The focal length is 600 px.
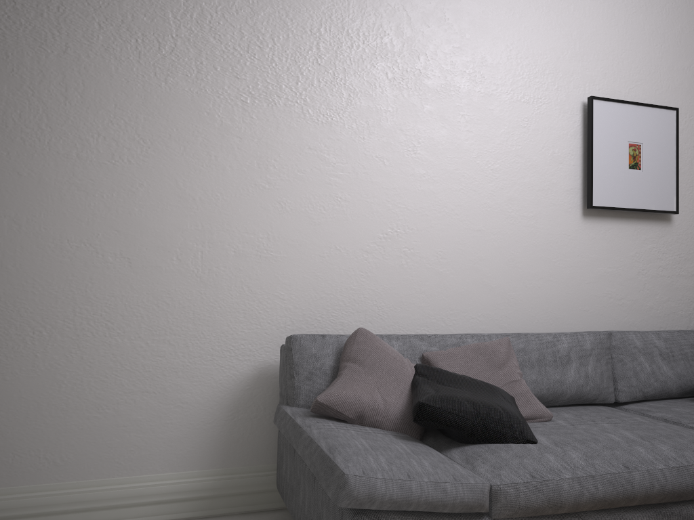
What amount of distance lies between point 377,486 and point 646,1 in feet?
10.0

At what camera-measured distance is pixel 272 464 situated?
2540mm

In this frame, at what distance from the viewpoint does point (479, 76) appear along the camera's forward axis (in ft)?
9.58

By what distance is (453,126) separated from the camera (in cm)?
287

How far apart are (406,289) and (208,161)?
3.41 feet

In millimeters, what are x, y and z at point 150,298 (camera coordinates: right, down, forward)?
(-884, 153, 2402)

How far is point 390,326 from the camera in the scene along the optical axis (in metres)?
2.74

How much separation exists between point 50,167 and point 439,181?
1.64 metres

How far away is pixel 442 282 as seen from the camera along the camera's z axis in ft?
9.27

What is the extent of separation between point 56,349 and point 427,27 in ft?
6.97

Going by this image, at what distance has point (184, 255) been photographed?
2.45m

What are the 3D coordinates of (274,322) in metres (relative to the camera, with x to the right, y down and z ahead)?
(-0.41, 0.26, 2.56)

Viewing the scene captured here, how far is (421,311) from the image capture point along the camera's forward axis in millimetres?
2789

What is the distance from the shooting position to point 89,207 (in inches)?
92.1

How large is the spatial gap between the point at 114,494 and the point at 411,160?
186 cm

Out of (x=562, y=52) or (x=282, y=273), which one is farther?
(x=562, y=52)

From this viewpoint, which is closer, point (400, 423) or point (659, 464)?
point (659, 464)

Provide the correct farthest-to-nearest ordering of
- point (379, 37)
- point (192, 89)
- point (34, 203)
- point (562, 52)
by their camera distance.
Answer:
point (562, 52), point (379, 37), point (192, 89), point (34, 203)

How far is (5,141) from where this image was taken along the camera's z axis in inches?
88.6

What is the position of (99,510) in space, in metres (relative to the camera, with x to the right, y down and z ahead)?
(-1.04, 0.96, 2.30)

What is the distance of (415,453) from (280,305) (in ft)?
3.46

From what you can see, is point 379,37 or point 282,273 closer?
point 282,273

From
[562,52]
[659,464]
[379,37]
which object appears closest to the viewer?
[659,464]
